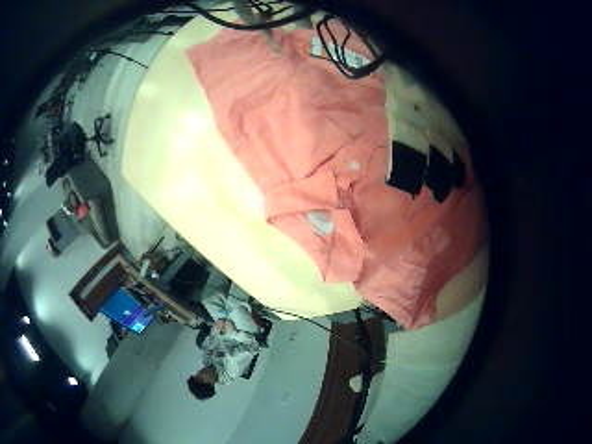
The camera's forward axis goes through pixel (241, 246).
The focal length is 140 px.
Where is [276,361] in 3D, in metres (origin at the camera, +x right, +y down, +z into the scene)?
(0.451, 1.507, 1.438)

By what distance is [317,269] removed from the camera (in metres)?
0.273

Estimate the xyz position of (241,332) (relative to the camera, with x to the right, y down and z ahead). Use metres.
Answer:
(-0.005, 0.750, 1.088)

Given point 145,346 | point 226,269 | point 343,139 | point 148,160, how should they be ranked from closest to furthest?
point 343,139 < point 148,160 < point 226,269 < point 145,346

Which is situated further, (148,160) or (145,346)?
(145,346)

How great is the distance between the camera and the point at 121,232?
9.284 ft

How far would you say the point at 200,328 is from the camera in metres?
1.789

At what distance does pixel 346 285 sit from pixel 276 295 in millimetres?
197

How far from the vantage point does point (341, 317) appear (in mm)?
580

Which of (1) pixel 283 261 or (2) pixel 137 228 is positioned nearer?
(1) pixel 283 261

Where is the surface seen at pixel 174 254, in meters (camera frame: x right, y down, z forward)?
(-1.059, 0.128, 2.050)

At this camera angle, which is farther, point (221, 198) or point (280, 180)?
point (221, 198)

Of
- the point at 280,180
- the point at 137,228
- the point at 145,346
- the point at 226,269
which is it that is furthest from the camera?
the point at 137,228

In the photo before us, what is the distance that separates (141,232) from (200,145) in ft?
9.003

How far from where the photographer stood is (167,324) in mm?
2013

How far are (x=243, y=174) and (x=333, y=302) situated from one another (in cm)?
38.5

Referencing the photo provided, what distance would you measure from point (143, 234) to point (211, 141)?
2.733m

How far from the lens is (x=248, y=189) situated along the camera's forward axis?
22.4 centimetres

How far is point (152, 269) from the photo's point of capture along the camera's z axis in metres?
2.135

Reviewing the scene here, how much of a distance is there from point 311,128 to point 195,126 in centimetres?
18.4

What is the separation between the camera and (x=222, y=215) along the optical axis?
28.1cm

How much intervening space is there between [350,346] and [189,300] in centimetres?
201.8

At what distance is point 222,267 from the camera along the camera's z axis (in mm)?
405
